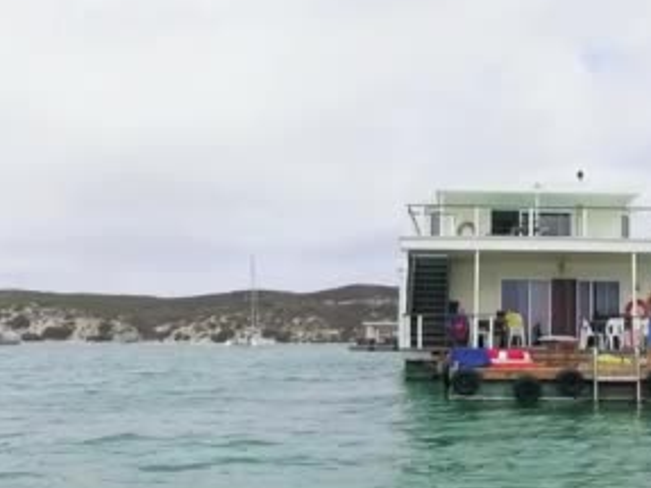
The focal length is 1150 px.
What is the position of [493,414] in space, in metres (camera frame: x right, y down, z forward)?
(3.08, 3.14, 21.02)

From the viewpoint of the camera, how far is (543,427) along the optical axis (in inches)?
727

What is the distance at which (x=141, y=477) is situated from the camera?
45.9ft

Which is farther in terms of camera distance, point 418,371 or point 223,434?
point 418,371

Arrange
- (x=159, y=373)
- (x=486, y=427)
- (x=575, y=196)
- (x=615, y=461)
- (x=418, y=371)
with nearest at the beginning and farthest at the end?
1. (x=615, y=461)
2. (x=486, y=427)
3. (x=575, y=196)
4. (x=418, y=371)
5. (x=159, y=373)

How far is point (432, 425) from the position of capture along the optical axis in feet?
64.2

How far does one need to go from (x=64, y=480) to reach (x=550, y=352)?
455 inches

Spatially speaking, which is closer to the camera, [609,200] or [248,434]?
[248,434]

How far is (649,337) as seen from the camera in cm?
2359

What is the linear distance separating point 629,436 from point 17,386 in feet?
81.5

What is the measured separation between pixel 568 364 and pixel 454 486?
1040 cm

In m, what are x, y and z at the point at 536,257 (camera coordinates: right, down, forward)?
(5.04, 0.33, 27.23)

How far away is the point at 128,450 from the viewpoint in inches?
688

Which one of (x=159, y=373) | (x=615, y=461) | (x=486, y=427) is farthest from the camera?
(x=159, y=373)

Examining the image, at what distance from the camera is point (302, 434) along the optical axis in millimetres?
19392

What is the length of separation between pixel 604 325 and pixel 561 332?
4.27ft

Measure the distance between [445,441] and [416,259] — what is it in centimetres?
1211

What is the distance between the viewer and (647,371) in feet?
71.4

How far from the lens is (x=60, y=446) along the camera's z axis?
730 inches

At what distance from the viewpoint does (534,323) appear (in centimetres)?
2786

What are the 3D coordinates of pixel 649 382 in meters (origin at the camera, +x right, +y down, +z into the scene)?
(6.26, 2.69, 21.76)

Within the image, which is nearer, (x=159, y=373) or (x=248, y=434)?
(x=248, y=434)

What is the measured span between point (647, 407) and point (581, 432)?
4.49 m
